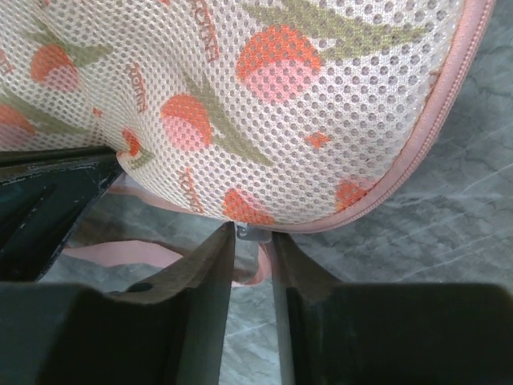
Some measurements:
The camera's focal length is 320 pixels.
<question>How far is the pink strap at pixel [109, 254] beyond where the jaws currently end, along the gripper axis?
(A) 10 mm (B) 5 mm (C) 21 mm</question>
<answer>C</answer>
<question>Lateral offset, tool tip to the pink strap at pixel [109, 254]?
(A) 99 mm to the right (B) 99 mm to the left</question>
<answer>B</answer>
